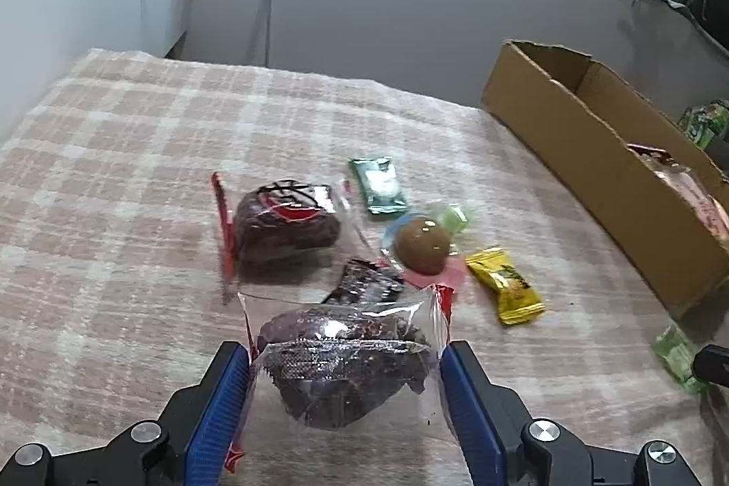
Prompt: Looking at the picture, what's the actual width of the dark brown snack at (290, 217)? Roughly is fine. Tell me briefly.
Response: About 0.03 m, judging by the image.

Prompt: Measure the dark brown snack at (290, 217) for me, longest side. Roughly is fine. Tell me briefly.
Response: Best guess, 0.04 m.

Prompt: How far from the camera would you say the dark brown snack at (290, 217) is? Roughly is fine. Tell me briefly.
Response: Somewhere near 0.17 m.

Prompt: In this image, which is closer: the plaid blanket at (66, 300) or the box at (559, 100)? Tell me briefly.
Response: Going with the plaid blanket.

